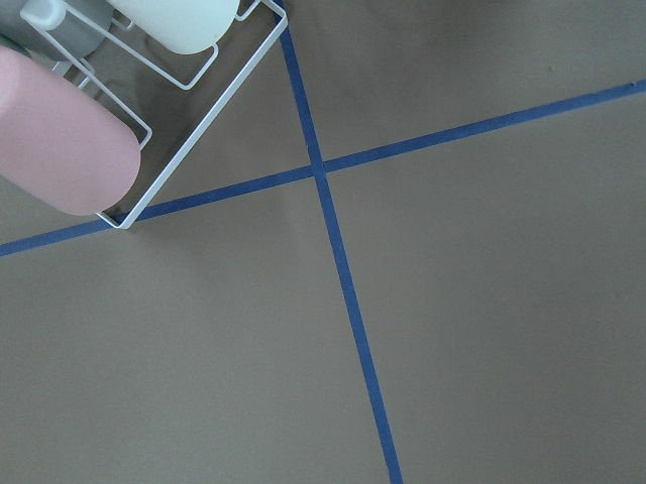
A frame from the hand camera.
distance pixel (37, 17) and pixel (536, 160)
I need it in centimetres. Roughly is fine. Return JSON.
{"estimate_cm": 36}
distance pixel (5, 372) and pixel (431, 291)
I need it in centimetres. Roughly is fine. Return JSON.
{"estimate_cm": 37}
distance pixel (343, 130) and pixel (5, 93)
I need it in centimetres. Roughly is fine. Return JSON.
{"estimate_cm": 24}
what depth is pixel (431, 291) at
I need it in centimetres. Roughly is fine. Return JSON.
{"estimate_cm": 38}
